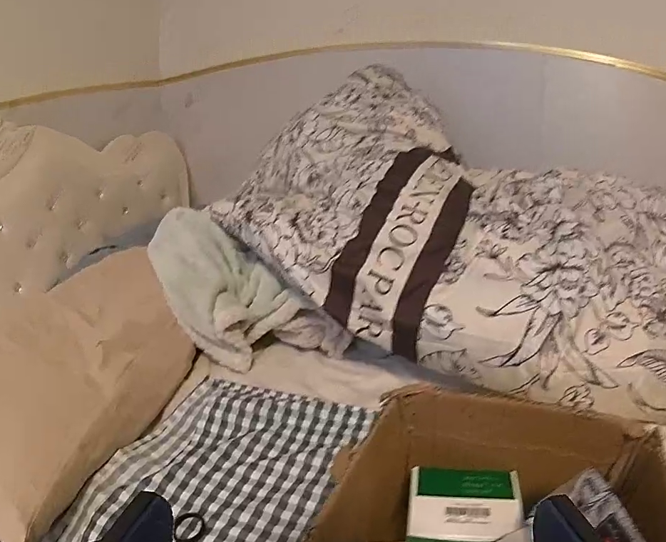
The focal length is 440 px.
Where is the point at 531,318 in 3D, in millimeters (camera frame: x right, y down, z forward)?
(241, 49, 497)

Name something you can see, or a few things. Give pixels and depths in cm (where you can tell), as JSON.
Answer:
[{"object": "green-and-white carton", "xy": [464, 510], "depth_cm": 29.0}, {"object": "folded floral duvet", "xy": [617, 297], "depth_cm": 49.7}, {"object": "black ring", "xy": [188, 528]}, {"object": "pale towel", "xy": [219, 288], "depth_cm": 67.6}, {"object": "checked cloth", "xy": [226, 453], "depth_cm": 47.0}, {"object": "beige pillow", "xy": [48, 397], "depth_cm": 43.2}]

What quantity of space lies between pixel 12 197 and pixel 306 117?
32.89 inches

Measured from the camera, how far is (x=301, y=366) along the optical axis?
2.208ft

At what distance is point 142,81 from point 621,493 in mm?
1831

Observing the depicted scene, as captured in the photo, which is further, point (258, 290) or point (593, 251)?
point (258, 290)

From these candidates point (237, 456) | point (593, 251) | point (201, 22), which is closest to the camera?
point (237, 456)

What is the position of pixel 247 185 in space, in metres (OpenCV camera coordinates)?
(-0.232, -0.242, 1.189)

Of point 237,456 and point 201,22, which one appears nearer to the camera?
point 237,456

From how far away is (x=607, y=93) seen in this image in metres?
0.98

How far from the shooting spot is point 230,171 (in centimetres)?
158.5

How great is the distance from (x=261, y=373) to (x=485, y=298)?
0.35m

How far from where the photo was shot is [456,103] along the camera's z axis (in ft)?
3.89

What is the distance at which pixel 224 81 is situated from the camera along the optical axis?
1.48 metres

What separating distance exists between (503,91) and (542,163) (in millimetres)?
232

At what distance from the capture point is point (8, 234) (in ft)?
3.20

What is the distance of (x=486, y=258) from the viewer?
0.54 m

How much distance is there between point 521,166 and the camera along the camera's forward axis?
3.806ft
